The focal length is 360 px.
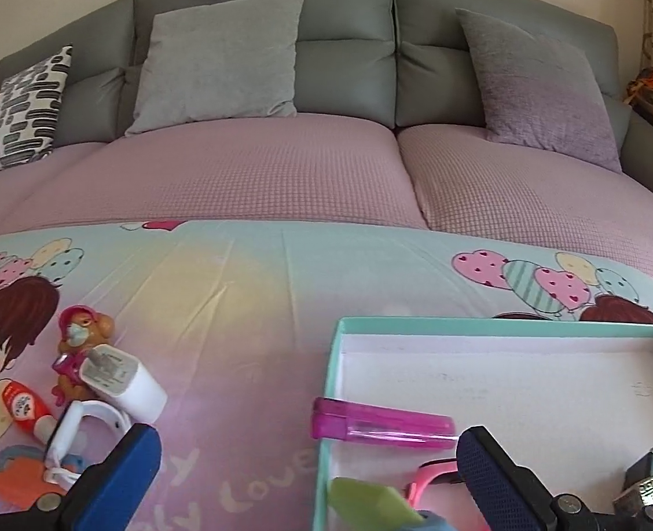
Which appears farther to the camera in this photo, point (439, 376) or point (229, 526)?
point (439, 376)

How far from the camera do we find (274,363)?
219mm

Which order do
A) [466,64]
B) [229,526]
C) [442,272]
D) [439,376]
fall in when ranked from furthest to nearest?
1. [466,64]
2. [442,272]
3. [439,376]
4. [229,526]

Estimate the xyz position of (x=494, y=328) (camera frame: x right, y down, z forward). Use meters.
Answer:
(0.108, 0.037, 0.208)

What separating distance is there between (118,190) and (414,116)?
0.700 metres

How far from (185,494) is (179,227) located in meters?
0.282

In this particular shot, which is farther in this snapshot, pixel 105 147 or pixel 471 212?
pixel 105 147

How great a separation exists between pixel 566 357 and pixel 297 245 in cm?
24.4

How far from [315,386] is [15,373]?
0.245 m

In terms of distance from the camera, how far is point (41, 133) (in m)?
0.757

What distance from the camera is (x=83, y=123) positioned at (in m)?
0.853

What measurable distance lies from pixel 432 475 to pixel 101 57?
129.5 centimetres

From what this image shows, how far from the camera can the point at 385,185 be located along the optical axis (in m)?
0.473

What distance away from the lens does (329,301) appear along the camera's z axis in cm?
26.3

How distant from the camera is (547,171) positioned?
541 millimetres

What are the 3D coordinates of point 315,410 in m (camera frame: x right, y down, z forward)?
(-0.005, 0.065, 0.150)

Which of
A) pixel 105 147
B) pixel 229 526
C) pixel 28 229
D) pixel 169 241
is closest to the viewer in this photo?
pixel 229 526

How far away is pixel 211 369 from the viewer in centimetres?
21.5

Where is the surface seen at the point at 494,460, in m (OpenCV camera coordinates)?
(0.047, 0.050, 0.078)

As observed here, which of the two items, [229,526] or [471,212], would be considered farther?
[471,212]

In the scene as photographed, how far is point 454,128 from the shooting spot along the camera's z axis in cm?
75.7

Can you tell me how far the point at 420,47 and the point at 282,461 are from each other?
983mm

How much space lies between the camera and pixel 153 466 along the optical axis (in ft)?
0.286
